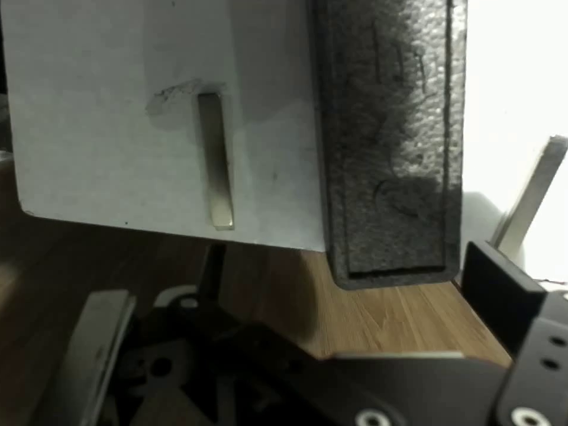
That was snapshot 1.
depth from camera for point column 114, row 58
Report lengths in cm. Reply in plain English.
Approximately 18.3cm.
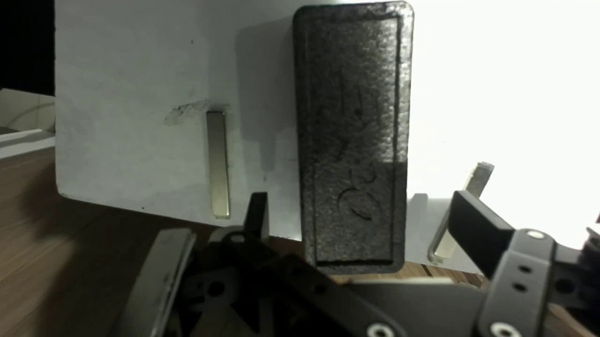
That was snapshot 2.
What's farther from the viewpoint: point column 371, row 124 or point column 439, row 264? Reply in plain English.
Point column 439, row 264 is further away.
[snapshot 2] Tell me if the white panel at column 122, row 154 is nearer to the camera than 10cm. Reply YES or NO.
NO
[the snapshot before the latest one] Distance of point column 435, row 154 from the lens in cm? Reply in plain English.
The camera is 16.1cm from point column 435, row 154.
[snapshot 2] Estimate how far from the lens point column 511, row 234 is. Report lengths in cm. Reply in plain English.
Maybe 12.4cm.
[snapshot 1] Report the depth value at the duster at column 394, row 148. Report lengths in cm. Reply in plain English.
Depth: 16.0cm.
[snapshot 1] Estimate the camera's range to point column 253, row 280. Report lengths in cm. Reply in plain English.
Somewhere near 57.2cm.
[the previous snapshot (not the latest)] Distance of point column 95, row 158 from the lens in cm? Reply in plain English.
The camera is 19.6cm from point column 95, row 158.
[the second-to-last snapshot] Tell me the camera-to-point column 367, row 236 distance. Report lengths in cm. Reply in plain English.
The depth is 16.9cm.
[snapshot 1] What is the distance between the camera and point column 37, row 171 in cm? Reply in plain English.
Maybe 19.9cm.
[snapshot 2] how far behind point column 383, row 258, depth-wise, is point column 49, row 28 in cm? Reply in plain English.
It's 6.8cm farther away.
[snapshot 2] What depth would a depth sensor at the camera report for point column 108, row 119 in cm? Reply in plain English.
It's roughly 19.1cm from the lens.
